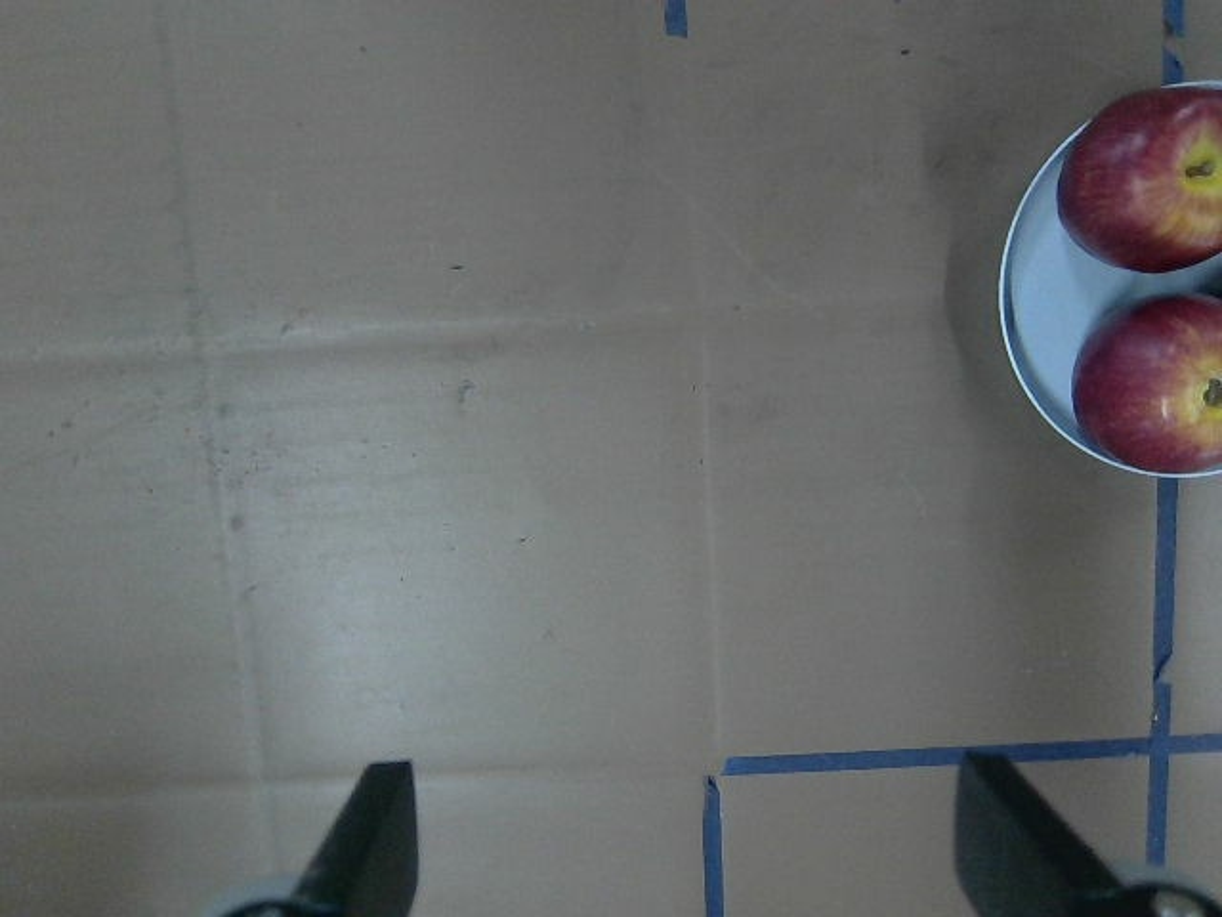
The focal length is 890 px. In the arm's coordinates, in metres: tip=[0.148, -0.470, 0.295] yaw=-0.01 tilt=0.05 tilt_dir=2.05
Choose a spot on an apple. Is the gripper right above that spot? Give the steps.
Apple: pixel (1138, 186)
Going straight down, the gripper lands at: (656, 535)
Gap right in the picture ≈ 0.200 m
Gap up in the picture ≈ 0.152 m
Picture right, in the arm's axes = (cos(yaw), sin(yaw)) = (cos(-0.01), sin(-0.01)) = (1.000, -0.010)
Picture up, in the arm's axes = (-sin(yaw), cos(yaw)) = (0.010, 1.000)
Move = gap right * picture right + gap up * picture up = 0.200 * (1.000, -0.010) + 0.152 * (0.010, 1.000) = (0.202, 0.150) m
Target = tip + move = (0.148, -0.470) + (0.202, 0.150) = (0.350, -0.320) m
Distance to move = sqrt(0.202^2 + 0.150^2) = 0.252 m
Lined up (within 0.02 m)? 0.252 >= 0.02, so no
